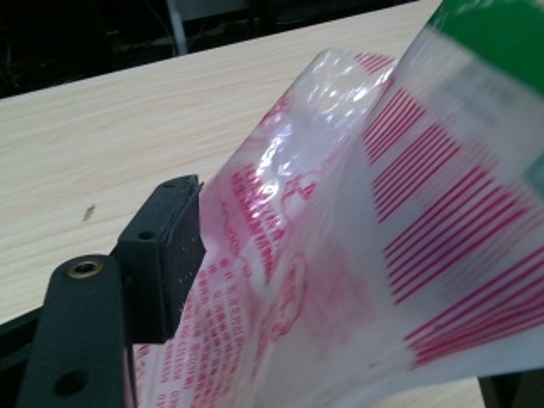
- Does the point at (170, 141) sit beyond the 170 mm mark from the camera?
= yes
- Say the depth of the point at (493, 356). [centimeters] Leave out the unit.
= 6.2
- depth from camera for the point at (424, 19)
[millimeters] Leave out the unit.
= 471
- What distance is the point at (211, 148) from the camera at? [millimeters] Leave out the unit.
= 304
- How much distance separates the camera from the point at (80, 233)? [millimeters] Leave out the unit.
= 248
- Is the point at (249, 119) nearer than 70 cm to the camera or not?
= yes
